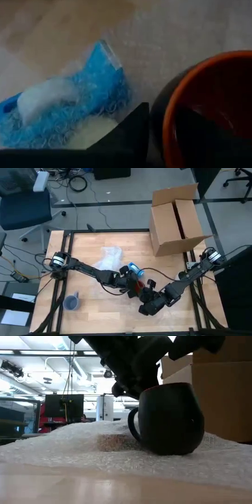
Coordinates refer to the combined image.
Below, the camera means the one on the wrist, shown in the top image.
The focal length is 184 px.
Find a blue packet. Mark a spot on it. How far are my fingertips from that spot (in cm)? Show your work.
Where the fingertips would meet: at (160, 110), depth ≈ 11.0 cm
Blue packet: at (68, 105), depth ≈ 15.8 cm
Ahead = object depth − fingertip depth = 15.8 − 11.0 = 4.8 cm
Right of the fingertips ≈ -7.5 cm
Down from the fingertips ≈ 0.4 cm
Straight-line distance = √(ahead² + right² + down²) = √(4.8² + (-7.5)² + 0.4²) = 8.9 cm
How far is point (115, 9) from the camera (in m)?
0.271
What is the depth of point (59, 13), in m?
0.273
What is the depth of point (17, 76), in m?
0.228
